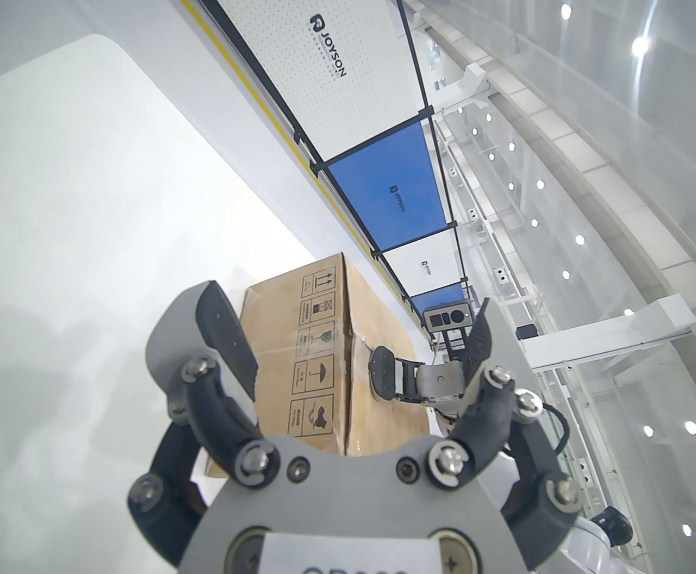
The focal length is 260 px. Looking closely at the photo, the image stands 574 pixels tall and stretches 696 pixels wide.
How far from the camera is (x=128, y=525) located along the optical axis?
0.612 feet

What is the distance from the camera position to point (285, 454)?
0.063m

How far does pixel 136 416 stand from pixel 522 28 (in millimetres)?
8910

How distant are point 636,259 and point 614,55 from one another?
447.8 centimetres

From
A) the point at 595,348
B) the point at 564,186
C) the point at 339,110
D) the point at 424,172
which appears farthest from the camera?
the point at 564,186

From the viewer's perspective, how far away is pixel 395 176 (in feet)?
8.584

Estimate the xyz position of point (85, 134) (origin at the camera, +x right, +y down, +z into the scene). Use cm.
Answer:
(-26.8, -15.3, 23.6)

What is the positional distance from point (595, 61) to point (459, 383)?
7566 mm

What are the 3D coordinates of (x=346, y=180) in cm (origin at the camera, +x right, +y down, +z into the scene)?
(-7.8, -108.2, 261.1)

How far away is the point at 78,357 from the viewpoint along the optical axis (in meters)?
0.195

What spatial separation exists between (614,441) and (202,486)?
934.6cm

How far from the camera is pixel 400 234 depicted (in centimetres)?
325.9

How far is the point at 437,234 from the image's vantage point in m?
3.278

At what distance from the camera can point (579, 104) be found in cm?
530.9

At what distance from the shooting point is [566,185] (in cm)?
680.3

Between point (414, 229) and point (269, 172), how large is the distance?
1950 mm

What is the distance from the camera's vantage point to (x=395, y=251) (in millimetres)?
3499

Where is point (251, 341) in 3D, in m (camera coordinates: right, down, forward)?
(-0.131, 0.068, 0.330)

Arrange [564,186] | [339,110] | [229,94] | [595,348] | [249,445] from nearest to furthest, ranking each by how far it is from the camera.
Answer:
[249,445]
[229,94]
[339,110]
[595,348]
[564,186]

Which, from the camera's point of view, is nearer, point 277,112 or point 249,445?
point 249,445

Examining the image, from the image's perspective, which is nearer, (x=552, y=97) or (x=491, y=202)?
(x=552, y=97)

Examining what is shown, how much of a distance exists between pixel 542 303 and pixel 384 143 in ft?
23.139

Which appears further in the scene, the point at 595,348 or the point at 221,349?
the point at 595,348
